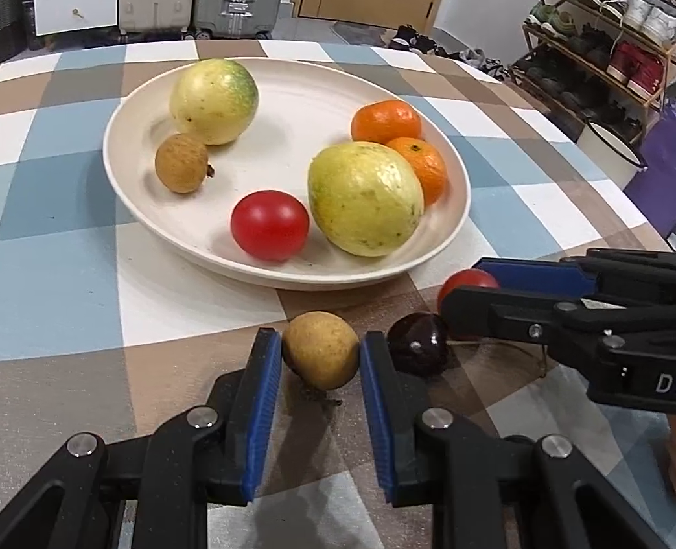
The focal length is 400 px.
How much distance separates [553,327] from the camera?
137 mm

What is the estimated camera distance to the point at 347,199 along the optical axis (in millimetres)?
189

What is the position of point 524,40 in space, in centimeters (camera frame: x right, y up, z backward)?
(128.1, 153.0, -212.6)

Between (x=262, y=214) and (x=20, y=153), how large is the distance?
20.3cm

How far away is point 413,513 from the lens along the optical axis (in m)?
0.149

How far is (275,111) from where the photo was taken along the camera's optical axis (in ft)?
0.982

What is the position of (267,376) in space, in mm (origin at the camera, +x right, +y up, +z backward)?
(-18, -26, -98)

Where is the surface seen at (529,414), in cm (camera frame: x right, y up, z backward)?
(10.7, -8.0, -19.5)

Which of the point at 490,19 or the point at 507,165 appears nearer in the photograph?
the point at 507,165

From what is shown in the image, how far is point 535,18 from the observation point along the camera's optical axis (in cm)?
170.0

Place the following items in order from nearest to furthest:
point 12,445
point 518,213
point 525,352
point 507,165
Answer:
point 12,445, point 525,352, point 518,213, point 507,165

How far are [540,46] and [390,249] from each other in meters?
2.322

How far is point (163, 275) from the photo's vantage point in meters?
0.190

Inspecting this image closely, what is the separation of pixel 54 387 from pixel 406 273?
198 mm

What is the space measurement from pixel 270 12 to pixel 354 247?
1.879 m

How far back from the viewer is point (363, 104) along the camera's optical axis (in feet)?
1.064

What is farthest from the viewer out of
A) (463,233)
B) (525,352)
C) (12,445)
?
(463,233)

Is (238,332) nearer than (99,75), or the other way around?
(238,332)

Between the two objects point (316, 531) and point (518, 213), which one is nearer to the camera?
point (316, 531)

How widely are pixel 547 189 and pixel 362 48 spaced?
0.306 m

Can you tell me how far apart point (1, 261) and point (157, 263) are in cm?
9.5

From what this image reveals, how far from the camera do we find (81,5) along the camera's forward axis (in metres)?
1.160

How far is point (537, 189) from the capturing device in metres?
0.355
